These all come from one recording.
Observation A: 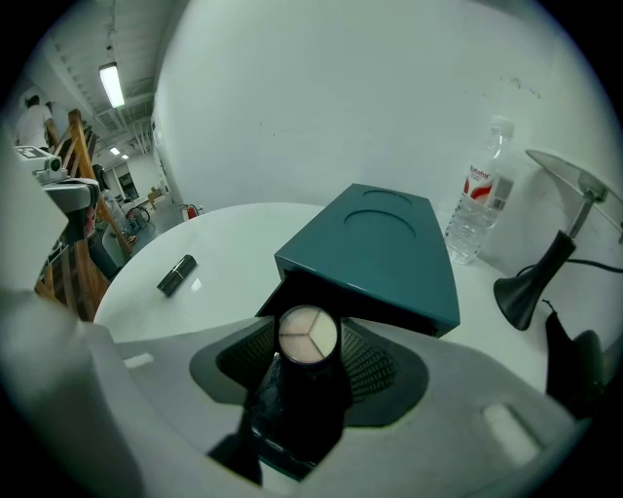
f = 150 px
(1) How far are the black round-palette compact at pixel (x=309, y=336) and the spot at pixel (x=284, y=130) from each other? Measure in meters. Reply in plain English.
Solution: approx 0.427 meters
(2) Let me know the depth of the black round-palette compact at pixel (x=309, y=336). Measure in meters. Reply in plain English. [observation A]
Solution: Maybe 0.109 meters.
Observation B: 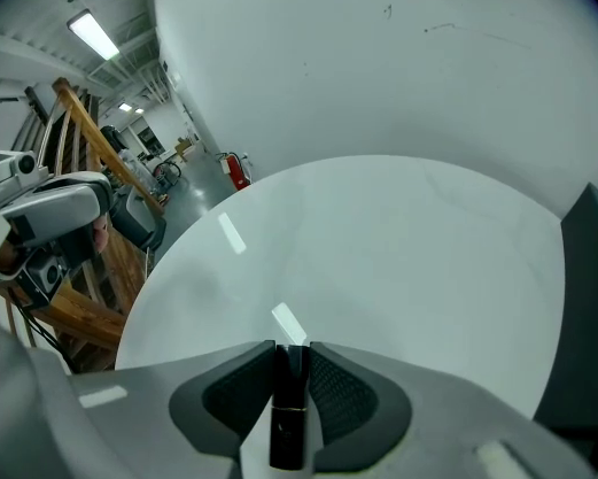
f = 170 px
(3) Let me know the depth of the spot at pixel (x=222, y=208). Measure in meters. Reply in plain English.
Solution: 0.256 meters.
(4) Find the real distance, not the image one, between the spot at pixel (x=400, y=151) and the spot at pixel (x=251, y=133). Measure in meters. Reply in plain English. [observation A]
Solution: Somewhere around 0.434 meters.
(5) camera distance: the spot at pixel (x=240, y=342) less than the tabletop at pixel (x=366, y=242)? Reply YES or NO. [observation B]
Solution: YES
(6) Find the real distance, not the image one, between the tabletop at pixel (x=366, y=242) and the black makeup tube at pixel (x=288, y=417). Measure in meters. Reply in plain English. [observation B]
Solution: It comes to 0.152 meters.
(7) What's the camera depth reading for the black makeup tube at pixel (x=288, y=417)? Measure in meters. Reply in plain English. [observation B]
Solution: That's 0.082 meters.
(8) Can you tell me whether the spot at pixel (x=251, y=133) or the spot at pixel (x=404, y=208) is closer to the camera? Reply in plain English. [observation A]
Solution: The spot at pixel (x=404, y=208) is the nearer one.
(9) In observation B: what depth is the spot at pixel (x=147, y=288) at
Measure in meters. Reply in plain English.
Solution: The camera is 0.195 meters from the spot at pixel (x=147, y=288).
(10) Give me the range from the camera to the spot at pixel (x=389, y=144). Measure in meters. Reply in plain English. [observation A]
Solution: I'd estimate 0.207 meters.
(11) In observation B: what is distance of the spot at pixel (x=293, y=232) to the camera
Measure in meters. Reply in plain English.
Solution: Roughly 0.183 meters from the viewpoint.
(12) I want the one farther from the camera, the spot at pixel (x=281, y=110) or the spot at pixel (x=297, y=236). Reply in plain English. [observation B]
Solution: The spot at pixel (x=281, y=110) sits farther back.
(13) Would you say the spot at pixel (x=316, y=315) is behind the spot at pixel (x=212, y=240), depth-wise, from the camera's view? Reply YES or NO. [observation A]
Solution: NO
